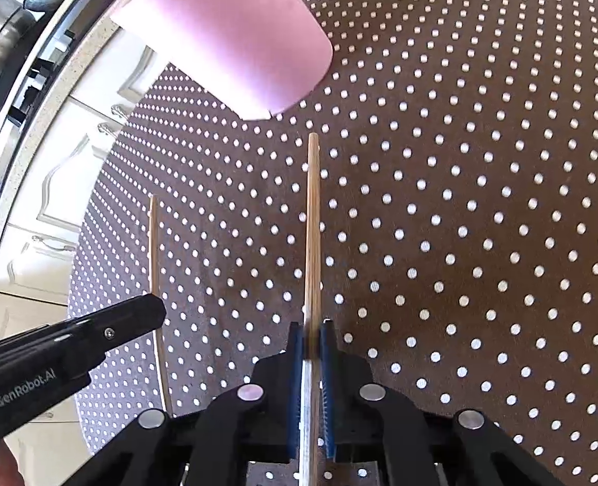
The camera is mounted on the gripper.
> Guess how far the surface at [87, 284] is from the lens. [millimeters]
258mm
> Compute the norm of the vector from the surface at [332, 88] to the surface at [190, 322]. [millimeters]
158mm
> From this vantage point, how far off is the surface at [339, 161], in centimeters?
15.2cm
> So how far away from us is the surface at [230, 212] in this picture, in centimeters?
18.1cm
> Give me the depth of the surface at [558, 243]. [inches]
3.7in
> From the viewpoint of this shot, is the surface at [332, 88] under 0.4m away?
Yes
